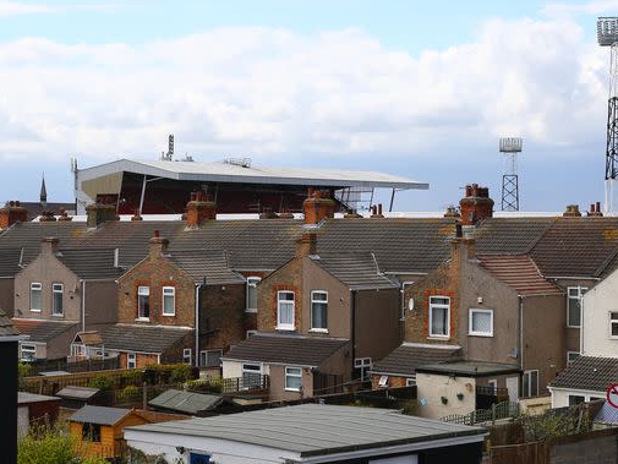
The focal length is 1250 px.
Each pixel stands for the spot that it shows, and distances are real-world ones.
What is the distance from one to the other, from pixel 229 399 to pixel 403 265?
14.1 m

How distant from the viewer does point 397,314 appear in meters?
50.1

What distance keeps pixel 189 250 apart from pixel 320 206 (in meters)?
6.68

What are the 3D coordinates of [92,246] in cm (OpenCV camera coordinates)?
(-1110, 75, 6378)

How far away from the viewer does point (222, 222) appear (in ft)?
209

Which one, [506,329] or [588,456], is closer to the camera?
[588,456]

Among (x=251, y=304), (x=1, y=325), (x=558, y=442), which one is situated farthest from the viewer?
(x=251, y=304)

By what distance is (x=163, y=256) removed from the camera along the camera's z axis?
54.2 metres

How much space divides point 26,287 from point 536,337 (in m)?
26.9

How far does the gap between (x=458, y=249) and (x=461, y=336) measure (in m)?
3.17

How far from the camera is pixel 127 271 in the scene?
56.9 m

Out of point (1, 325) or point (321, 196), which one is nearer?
point (1, 325)

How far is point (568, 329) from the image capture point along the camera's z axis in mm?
46033

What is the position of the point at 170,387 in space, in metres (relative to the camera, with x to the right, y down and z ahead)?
(-4.96, 5.57, 44.69)

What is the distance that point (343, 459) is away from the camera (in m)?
25.3

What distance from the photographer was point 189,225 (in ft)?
212

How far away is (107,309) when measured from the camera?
192 ft

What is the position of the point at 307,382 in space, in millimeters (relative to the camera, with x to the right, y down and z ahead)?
(-47, 5618, 46740)

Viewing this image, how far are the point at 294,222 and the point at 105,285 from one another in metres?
9.56

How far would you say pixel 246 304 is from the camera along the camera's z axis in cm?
5524

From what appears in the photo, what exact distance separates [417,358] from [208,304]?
1131 centimetres

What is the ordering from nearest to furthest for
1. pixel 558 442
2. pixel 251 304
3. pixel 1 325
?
pixel 1 325
pixel 558 442
pixel 251 304

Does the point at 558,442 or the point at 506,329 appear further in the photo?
the point at 506,329
